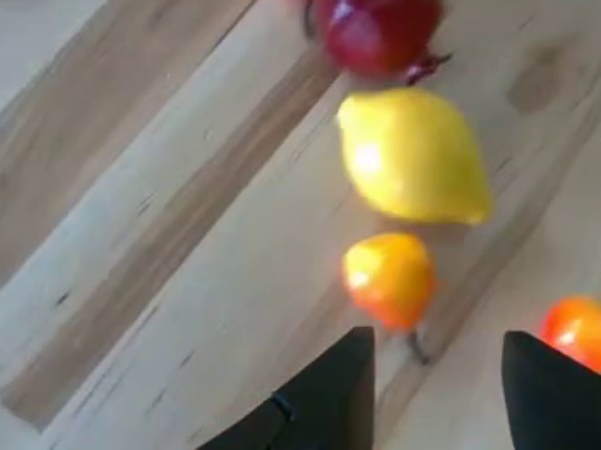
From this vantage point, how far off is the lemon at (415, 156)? 182 mm
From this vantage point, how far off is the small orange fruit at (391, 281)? 183 mm
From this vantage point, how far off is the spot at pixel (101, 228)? 214 mm
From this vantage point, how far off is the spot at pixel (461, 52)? 223 mm
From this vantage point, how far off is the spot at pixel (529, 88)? 220 mm
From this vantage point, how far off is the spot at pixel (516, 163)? 214 mm
